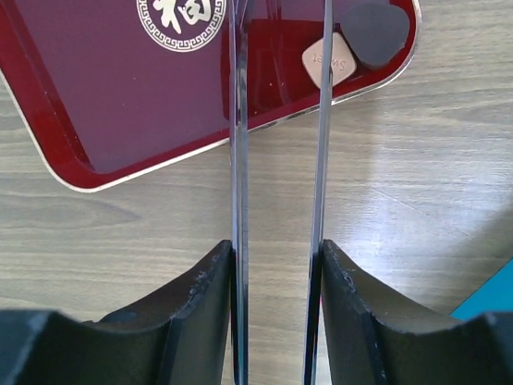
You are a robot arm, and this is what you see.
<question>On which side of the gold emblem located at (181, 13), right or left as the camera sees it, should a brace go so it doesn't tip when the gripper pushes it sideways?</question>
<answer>left</answer>
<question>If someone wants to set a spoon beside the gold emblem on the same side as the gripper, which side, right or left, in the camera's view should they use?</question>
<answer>right</answer>
